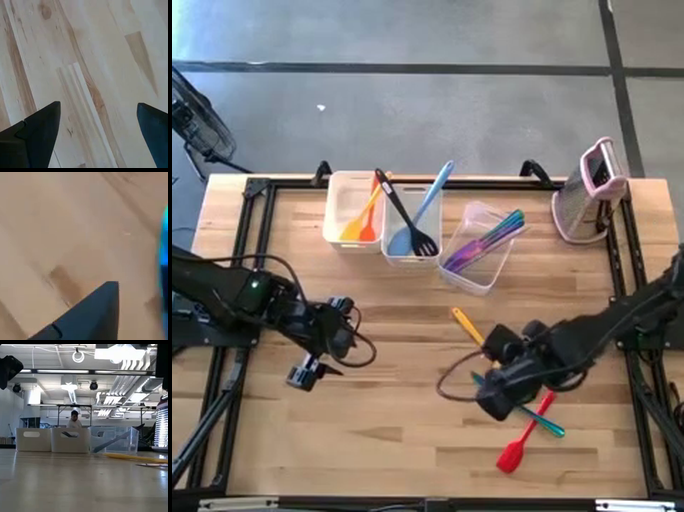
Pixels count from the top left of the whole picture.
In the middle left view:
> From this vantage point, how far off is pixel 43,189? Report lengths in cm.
That's 26.7 centimeters.
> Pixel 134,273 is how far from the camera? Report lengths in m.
The camera is 0.248 meters from pixel 134,273.
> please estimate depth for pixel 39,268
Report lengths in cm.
Its depth is about 27.2 centimeters.
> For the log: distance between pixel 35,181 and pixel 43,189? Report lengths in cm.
My estimate is 0.9 centimeters.
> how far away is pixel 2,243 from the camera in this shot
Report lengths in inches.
I'd say 11.1 inches.
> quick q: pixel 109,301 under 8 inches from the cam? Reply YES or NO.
YES
